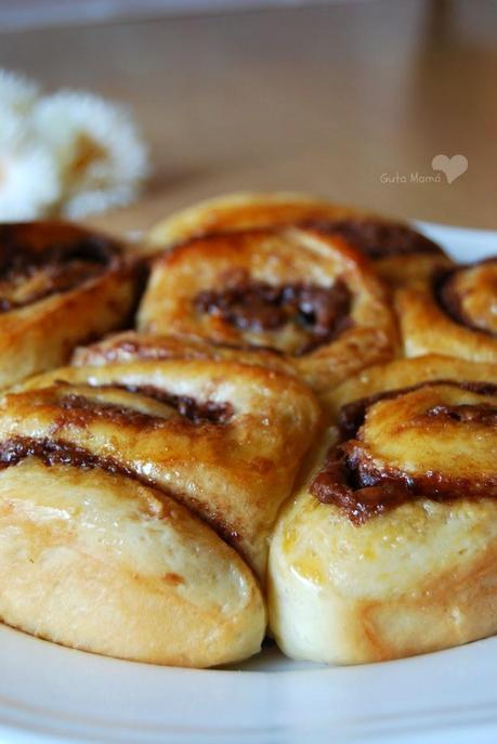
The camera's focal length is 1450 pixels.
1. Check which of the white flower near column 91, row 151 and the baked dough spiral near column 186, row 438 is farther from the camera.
The white flower sits farther back.
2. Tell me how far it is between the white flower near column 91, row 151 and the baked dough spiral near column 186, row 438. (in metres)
About 0.264 metres apart.
